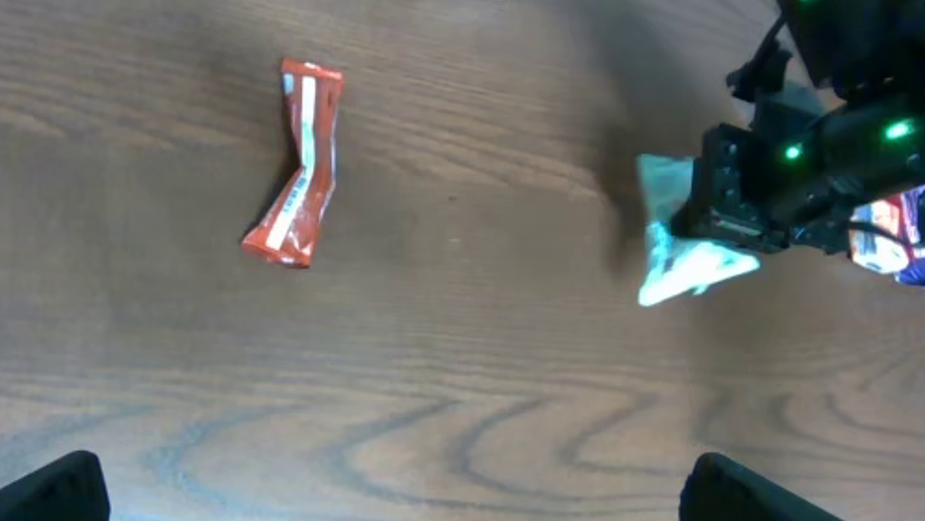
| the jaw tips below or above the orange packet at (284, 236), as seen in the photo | Below |
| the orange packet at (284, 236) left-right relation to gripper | Left |
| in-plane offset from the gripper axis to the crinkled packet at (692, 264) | Right by 22.1 centimeters, down by 11.9 centimeters |
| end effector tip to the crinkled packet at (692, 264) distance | 41.8 centimeters |
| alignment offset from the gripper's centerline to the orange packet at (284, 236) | Left by 7.9 centimeters, down by 9.4 centimeters |
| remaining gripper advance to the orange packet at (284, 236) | 32.8 centimeters |
